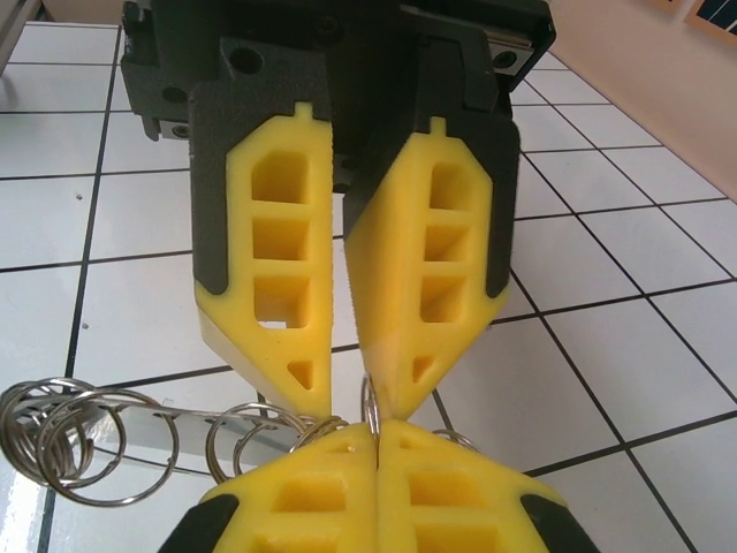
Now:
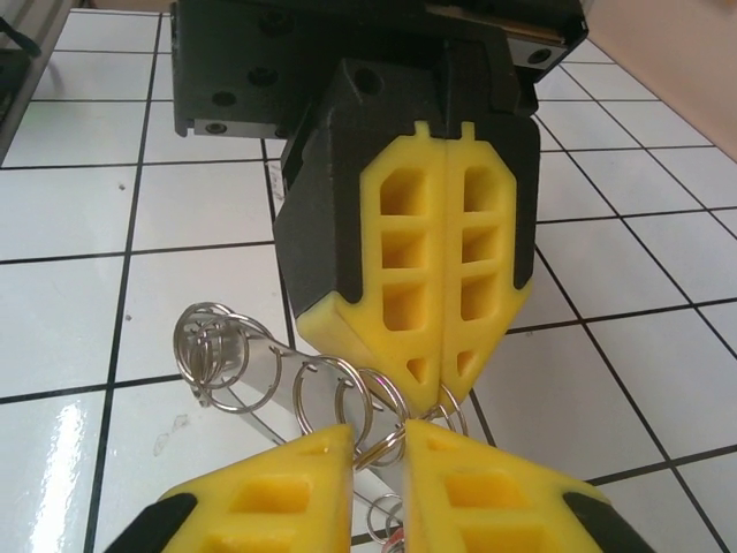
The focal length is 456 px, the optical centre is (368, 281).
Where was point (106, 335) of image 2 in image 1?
[62, 345]
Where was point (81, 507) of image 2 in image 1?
[33, 518]
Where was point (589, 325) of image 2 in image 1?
[546, 317]
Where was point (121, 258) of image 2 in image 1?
[78, 267]
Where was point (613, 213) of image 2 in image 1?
[568, 211]
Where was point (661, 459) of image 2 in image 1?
[615, 442]
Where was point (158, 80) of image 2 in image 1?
[117, 90]
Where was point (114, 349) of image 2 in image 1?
[70, 358]
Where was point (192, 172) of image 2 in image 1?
[152, 181]
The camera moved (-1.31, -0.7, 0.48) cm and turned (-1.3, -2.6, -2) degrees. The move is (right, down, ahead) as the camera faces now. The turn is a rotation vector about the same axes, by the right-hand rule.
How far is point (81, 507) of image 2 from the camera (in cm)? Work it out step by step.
In image 1: (33, 518)
Lens distortion: small
Without the rotation = (33, 518) rotated by (1.3, 2.6, 2) degrees = (60, 487)
Parallax in x = 60 - 81 = -21 px
Pixels from centre = 60 - 368 = -308 px
Depth = (focal length · move right - pixels from centre · move ahead) / parallax = (456 · (-1.31) - (-308) · 0.48) / (-21) = (-597.36 - (-147.84)) / (-21) = -449.52 / (-21) = 21.4 cm
